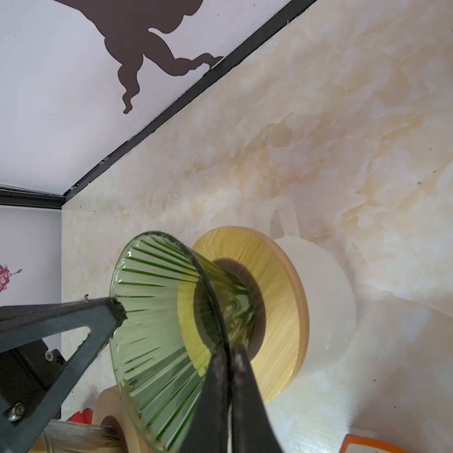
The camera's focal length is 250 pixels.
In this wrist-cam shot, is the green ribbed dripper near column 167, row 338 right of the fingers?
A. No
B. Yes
A. No
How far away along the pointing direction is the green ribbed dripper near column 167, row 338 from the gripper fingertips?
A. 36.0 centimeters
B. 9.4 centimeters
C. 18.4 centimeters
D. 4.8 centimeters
D. 4.8 centimeters
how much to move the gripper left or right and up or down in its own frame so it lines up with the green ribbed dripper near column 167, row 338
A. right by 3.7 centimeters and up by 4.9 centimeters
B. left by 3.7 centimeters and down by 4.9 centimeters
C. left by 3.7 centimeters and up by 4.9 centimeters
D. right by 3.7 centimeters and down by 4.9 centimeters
B. left by 3.7 centimeters and down by 4.9 centimeters
